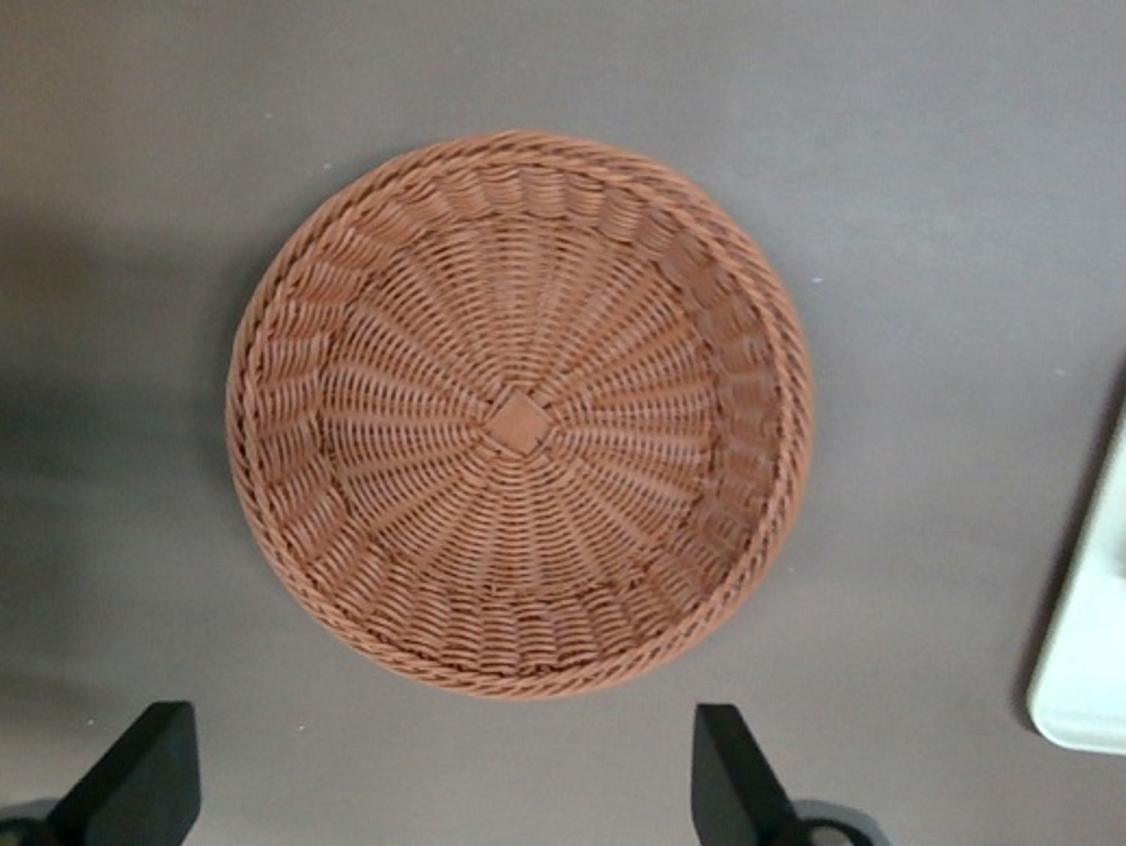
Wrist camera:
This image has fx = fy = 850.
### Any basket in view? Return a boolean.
true

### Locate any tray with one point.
(1116, 653)

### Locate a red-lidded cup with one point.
I don't see a red-lidded cup.

